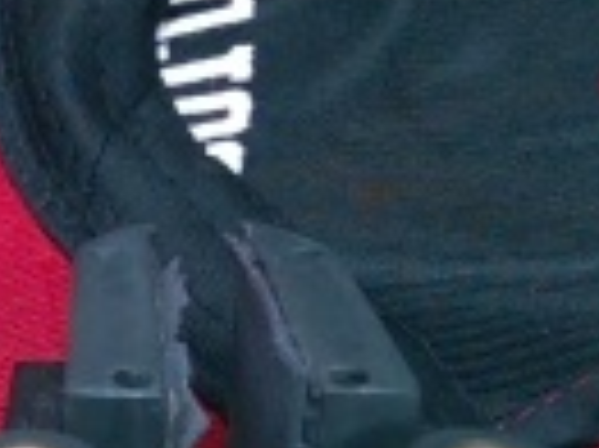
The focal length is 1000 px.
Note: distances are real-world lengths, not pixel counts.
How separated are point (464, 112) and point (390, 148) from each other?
18 mm

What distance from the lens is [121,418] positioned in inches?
2.97

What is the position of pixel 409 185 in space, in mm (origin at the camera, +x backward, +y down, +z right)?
(-137, -5, 14)

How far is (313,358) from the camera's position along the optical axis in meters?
0.082

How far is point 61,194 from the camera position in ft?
0.405

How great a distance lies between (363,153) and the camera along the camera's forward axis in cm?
13.9

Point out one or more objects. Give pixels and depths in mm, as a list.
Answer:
- cap (404, 52): 156 mm

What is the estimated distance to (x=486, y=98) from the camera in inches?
6.09

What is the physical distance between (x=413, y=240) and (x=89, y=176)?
41 millimetres

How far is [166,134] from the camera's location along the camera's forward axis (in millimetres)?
132

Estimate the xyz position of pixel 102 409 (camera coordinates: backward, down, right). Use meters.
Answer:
(-0.075, 0.014, -0.015)

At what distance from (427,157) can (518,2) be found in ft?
0.110

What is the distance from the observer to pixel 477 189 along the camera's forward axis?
147 millimetres

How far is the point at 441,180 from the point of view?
142 mm

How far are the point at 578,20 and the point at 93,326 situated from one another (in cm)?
10.5
